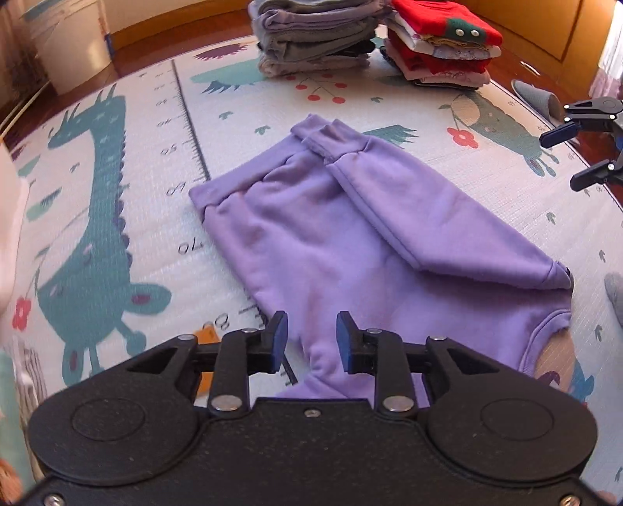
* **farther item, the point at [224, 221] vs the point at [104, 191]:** point at [104, 191]
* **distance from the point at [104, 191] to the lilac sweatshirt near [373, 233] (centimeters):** 39.2
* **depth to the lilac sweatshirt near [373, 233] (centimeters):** 29.1
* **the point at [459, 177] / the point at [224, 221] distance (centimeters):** 31.5
